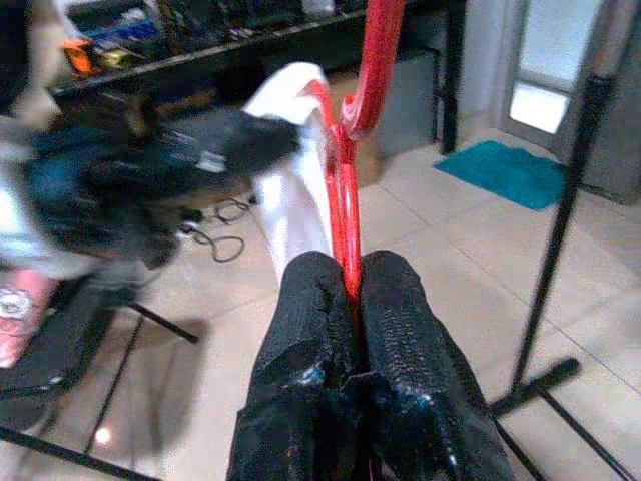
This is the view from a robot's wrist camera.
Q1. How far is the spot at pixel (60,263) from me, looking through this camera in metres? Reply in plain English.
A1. The image puts the spot at pixel (60,263) at a depth of 0.172 meters.

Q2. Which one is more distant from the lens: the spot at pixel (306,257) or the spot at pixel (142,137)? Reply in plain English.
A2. Of the two, the spot at pixel (306,257) and the spot at pixel (142,137), the farther is the spot at pixel (142,137).

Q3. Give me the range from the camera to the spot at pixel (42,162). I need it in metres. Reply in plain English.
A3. The depth of the spot at pixel (42,162) is 0.155 meters.

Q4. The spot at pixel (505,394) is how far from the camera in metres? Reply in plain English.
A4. The range from the camera to the spot at pixel (505,394) is 0.901 meters.

